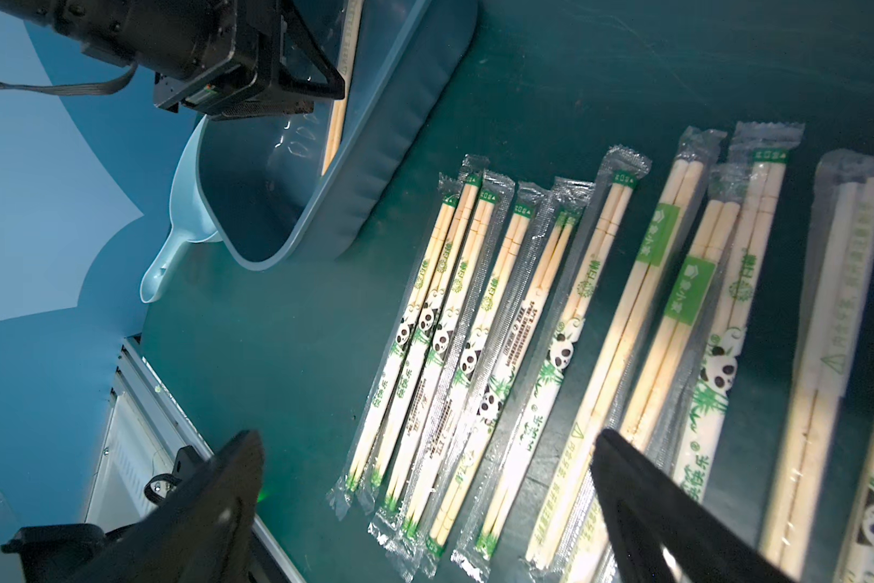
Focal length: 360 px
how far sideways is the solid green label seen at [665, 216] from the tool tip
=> 115 mm to the right to line up with the solid green label seen at [665, 216].
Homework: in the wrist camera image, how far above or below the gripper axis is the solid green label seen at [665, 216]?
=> Roughly 27 mm up.
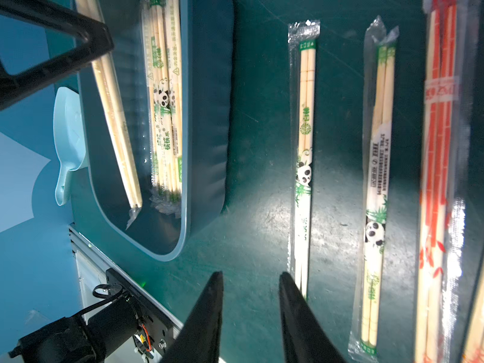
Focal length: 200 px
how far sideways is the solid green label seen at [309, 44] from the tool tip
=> 44 mm to the right to line up with the solid green label seen at [309, 44].
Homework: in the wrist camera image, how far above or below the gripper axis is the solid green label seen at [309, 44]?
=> Roughly 100 mm up.
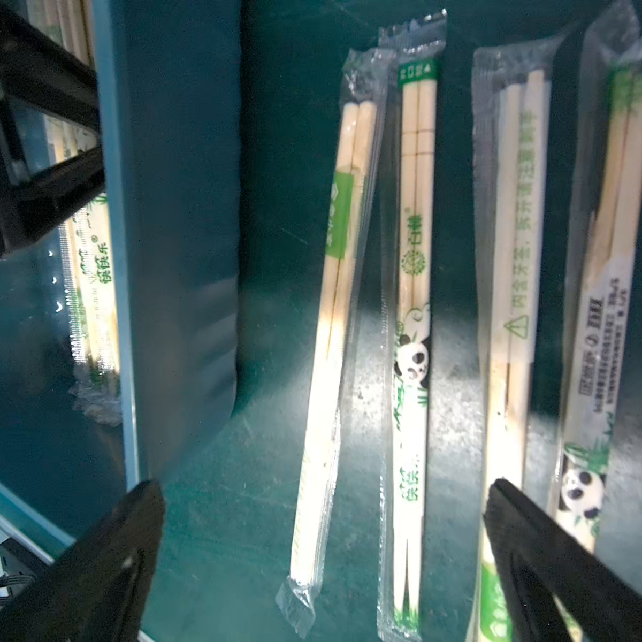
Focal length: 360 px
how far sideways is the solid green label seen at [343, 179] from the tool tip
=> 8 mm to the right to line up with the solid green label seen at [343, 179].
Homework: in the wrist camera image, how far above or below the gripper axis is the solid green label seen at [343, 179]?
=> Roughly 69 mm up.
